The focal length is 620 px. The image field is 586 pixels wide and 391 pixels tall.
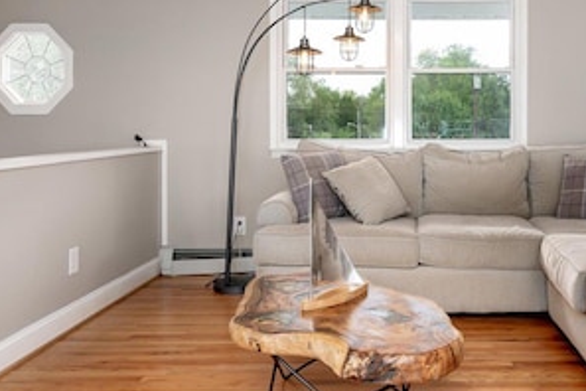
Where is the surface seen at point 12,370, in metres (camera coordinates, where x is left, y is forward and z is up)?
(1.17, 3.06, -0.73)

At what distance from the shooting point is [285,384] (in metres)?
2.70

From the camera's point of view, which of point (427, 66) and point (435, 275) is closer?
point (435, 275)

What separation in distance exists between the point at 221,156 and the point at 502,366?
262 centimetres

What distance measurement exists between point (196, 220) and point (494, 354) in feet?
8.31

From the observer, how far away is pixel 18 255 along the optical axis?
3142 mm

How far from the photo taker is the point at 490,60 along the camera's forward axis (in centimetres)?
436

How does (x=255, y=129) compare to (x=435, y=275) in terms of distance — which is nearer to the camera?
(x=435, y=275)

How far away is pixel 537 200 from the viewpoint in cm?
383

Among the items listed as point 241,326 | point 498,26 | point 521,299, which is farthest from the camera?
point 498,26

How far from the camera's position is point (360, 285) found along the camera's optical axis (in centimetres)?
241

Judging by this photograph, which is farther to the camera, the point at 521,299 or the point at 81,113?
the point at 81,113

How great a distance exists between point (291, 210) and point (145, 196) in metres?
1.23

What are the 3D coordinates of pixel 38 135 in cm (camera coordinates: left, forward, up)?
(180, 488, 46)

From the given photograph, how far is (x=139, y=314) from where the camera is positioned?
3803mm

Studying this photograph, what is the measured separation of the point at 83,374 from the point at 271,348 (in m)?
1.27

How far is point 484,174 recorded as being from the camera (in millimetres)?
3844

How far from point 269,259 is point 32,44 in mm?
2580

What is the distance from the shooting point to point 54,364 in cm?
311

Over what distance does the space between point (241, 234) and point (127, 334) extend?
1.38 m

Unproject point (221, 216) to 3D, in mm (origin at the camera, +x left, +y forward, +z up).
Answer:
(485, 4729, -132)

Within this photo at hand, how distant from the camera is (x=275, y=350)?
2023mm

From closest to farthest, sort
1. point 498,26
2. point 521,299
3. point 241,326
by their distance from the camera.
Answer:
point 241,326 < point 521,299 < point 498,26
